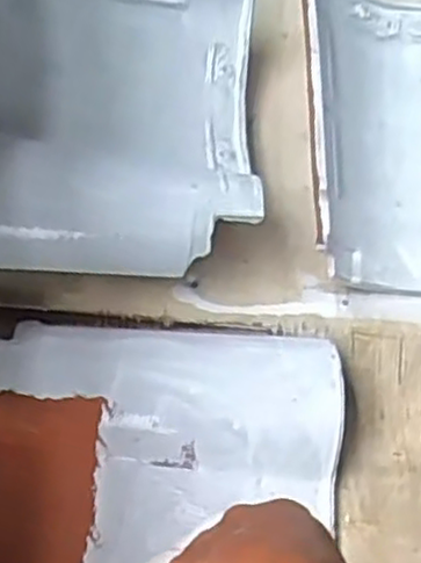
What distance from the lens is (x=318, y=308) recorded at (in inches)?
30.37

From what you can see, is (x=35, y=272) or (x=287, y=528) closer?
(x=287, y=528)

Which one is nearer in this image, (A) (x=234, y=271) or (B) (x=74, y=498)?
(B) (x=74, y=498)

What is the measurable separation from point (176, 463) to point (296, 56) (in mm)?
483

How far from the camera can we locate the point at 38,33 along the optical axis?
79.7 cm

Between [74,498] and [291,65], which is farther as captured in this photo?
[291,65]

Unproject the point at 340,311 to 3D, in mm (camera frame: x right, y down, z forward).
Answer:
(122, 30, 774)

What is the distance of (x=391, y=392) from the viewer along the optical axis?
0.751 meters

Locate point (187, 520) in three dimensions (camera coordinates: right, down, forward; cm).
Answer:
(-1.9, 19.7, 64.7)

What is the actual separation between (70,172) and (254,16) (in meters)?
0.291

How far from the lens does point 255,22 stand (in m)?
0.885

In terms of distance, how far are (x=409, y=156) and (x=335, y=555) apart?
1.877 feet

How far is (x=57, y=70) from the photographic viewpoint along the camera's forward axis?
2.587 ft

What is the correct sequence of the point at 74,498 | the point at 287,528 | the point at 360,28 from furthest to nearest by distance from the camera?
the point at 360,28 > the point at 74,498 > the point at 287,528

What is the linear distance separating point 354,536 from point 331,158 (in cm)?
34.3

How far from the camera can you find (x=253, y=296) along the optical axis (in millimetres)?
761

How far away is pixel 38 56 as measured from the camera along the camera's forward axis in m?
0.790

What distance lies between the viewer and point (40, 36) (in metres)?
0.796

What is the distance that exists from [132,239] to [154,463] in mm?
189

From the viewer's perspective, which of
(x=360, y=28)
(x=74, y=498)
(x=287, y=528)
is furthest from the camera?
(x=360, y=28)

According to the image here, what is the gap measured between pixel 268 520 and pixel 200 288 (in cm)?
39.5

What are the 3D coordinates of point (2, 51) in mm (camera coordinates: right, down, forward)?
(-196, -212, 791)

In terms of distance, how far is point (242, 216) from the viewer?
71.6 centimetres
